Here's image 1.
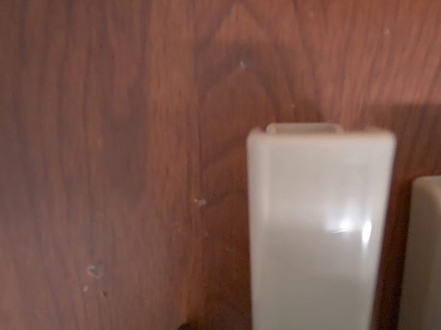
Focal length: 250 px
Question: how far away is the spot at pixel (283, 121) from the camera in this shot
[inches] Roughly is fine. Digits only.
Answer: 3

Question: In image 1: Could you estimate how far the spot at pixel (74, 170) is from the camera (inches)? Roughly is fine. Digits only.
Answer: 3

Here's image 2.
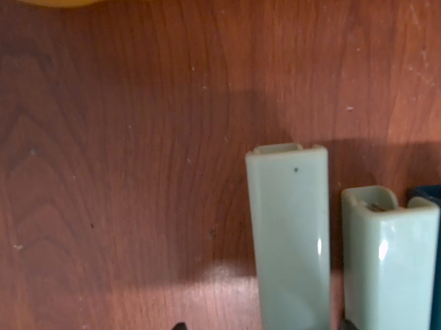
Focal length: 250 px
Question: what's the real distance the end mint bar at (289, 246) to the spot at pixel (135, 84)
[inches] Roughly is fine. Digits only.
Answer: 4

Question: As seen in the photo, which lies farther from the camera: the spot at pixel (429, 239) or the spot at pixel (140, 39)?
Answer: spot at pixel (140, 39)

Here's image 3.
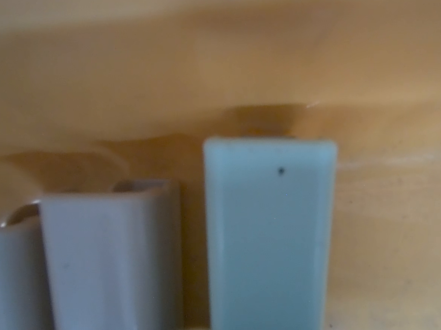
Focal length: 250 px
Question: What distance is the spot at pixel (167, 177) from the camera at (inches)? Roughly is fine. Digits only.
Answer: 4

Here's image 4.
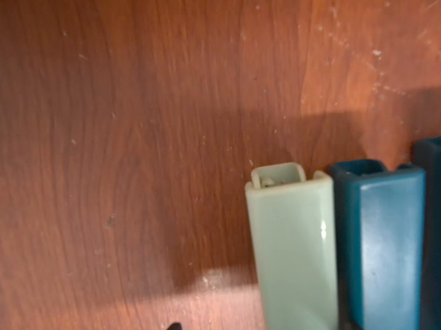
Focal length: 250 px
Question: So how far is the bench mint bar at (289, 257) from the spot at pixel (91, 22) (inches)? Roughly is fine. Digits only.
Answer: 4

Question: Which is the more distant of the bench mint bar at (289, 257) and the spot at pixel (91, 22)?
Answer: spot at pixel (91, 22)

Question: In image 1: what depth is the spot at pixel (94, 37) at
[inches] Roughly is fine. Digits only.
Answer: 3

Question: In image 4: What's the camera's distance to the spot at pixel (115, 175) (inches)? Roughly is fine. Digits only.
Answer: 5

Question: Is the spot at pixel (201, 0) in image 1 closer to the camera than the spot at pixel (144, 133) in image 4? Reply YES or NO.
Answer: YES

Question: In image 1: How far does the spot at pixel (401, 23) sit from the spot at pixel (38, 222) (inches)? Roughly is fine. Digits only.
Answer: 5

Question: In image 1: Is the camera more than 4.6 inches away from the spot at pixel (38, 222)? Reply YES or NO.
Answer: NO

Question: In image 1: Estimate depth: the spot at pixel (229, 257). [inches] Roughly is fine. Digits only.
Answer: 3

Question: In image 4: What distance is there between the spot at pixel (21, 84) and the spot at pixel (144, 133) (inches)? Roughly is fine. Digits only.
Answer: 2

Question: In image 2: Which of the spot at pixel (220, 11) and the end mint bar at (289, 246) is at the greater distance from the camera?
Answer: spot at pixel (220, 11)

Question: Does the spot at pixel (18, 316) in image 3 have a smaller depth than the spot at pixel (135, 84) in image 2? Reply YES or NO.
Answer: YES

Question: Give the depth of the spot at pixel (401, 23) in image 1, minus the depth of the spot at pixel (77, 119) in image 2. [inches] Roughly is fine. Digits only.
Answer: -2

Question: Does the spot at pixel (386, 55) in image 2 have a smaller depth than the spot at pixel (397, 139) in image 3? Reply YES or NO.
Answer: NO

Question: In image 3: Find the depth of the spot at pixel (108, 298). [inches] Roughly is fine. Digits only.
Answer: 3

